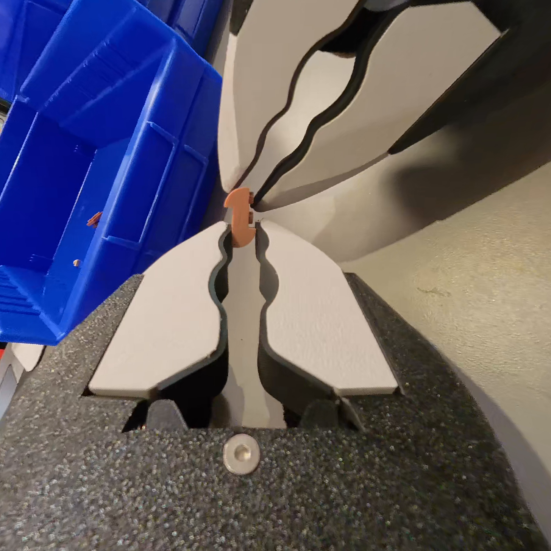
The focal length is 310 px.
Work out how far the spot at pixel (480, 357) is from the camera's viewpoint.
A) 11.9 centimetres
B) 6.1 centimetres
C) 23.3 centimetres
A)
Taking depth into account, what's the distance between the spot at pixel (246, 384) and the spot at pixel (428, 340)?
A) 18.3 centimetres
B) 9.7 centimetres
B)
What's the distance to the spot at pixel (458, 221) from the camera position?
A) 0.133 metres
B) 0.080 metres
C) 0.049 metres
A)
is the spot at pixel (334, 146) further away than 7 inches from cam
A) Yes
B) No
B)
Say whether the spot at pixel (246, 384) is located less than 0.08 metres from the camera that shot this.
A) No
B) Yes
A)
